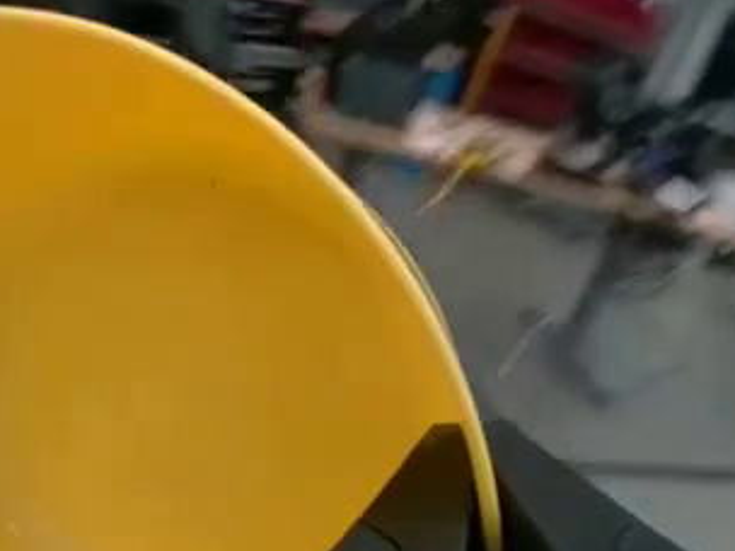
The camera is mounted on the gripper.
I'd like the distance from the camera to the spot at column 528, row 334. Measure in feet. Return JSON.
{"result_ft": 10.7}
I'd like the distance from the camera to the spot at column 530, row 184. Measure in feet. Return JSON.
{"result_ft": 8.0}
I'd like the distance from the camera to the spot at column 66, row 358. Measure in feet. Return JSON.
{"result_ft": 0.5}
